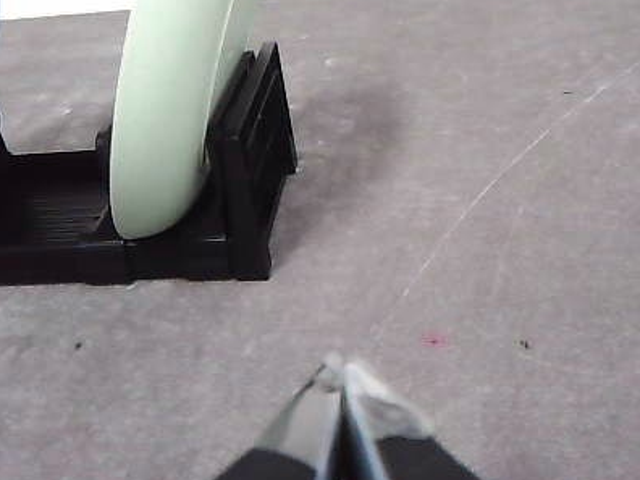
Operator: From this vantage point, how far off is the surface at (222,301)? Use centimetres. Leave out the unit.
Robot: 34.8
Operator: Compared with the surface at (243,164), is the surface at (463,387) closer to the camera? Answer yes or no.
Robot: Yes.
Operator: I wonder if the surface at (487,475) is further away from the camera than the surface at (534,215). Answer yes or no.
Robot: No.
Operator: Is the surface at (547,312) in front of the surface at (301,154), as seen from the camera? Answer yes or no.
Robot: Yes.
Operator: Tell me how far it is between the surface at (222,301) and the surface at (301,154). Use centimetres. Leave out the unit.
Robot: 14.5
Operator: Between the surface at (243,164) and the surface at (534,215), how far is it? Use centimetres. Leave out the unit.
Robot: 15.3
